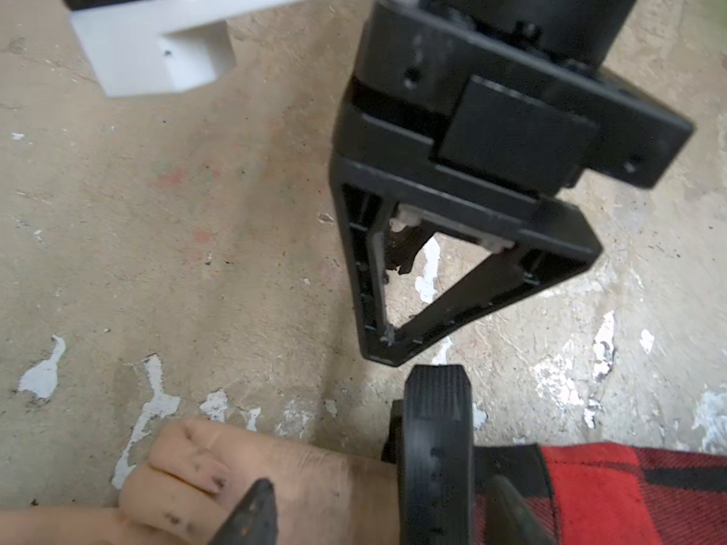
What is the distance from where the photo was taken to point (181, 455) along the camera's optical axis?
161mm

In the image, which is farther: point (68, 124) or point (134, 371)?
point (68, 124)

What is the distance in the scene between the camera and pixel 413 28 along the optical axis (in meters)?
0.070

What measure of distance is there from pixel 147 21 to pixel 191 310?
161mm

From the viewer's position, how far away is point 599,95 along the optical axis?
7.2 centimetres

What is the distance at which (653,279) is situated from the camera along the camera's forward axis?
21.7 centimetres

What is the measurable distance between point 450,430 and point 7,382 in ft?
0.792

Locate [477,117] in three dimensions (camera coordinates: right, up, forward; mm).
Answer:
(22, 27, 76)

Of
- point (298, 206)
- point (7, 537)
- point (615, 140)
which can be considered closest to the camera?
point (615, 140)

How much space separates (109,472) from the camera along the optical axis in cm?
21.1

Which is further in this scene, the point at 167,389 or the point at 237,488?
the point at 167,389

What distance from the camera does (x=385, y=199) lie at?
0.092m

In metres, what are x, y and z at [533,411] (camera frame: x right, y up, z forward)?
(0.084, -0.064, 0.200)

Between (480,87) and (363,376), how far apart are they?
6.45 inches

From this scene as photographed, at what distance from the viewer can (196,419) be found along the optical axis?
17.4 cm

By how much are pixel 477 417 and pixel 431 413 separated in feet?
0.274

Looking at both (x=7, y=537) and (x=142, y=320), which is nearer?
(x=7, y=537)

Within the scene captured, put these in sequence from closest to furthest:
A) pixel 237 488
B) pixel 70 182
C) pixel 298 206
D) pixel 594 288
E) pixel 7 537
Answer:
pixel 237 488 < pixel 7 537 < pixel 594 288 < pixel 298 206 < pixel 70 182

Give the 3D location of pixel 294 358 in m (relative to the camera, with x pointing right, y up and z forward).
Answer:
(-0.035, -0.043, 0.221)

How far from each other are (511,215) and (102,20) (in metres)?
0.106

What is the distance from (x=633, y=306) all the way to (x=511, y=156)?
180mm

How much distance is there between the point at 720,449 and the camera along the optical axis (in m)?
0.186

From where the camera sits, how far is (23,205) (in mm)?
274
